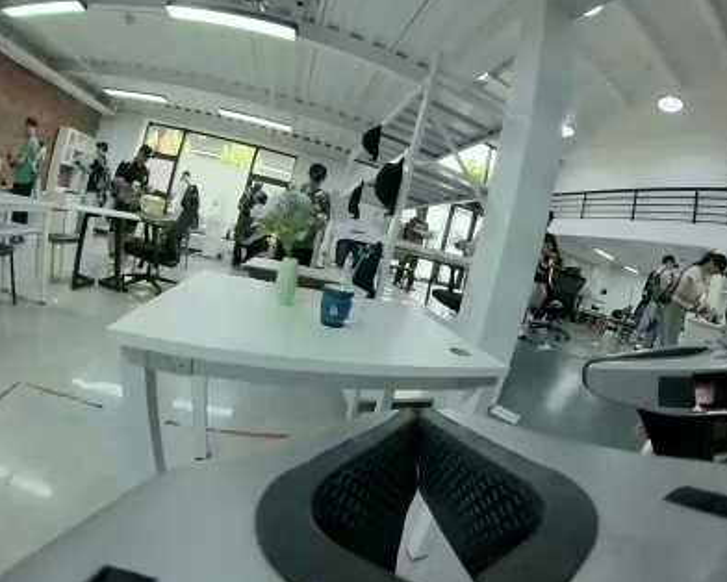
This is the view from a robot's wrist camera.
How far into the scene is the surface at 169,139, counting from the camera?
(A) 16.5 feet
(B) 33.3 feet

(A)

The surface at 531,62 farther than the surface at 371,319 by?
(A) 0.2 feet
(B) 1.3 feet
(C) 0.4 feet
(D) 0.7 feet

(D)

Distance from camera to the surface at 275,430: does it exceed 2 feet?
(A) No
(B) Yes

(B)

Need to know the nearer one: the surface at 221,321 or the surface at 310,119.
(A) the surface at 310,119
(B) the surface at 221,321

(B)

Looking at this photo, what's the depth of the surface at 264,171?
(A) 17.3 feet
(B) 30.8 feet
(C) 9.7 feet
(D) 5.4 feet

(A)

What is the distance between the surface at 264,171 and the surface at 310,119, measured point to point?
(A) 4.7 feet
(B) 7.6 feet

(A)

